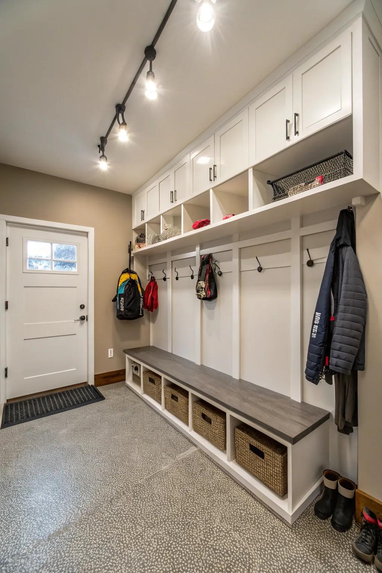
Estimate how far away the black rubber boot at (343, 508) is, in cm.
141.4
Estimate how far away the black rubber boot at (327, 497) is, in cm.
147.9
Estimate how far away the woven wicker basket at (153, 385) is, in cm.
283.0
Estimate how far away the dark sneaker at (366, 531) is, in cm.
125.3
